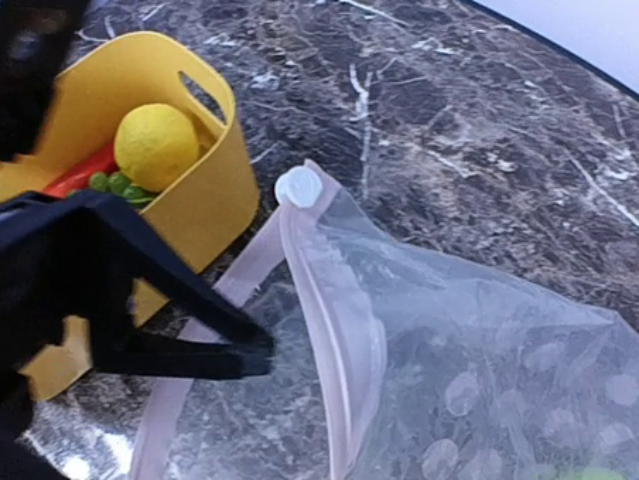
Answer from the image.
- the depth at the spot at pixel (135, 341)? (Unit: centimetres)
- 16.7 centimetres.
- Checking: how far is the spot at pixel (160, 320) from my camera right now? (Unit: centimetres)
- 38.0 centimetres.
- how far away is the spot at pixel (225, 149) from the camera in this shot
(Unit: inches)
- 12.1 inches.
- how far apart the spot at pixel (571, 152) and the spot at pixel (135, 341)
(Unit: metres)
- 0.385 metres.
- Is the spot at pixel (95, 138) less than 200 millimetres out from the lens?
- No.
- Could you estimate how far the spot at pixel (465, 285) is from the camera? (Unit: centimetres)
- 34.6 centimetres.
